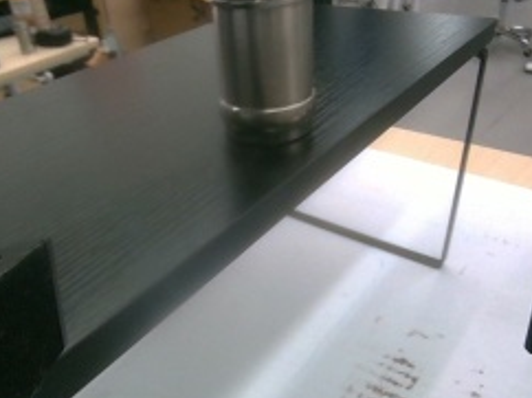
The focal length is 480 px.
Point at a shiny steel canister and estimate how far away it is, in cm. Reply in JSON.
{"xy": [264, 3], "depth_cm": 16.8}
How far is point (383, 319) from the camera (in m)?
0.407
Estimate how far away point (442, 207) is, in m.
0.530
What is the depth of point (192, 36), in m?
0.361
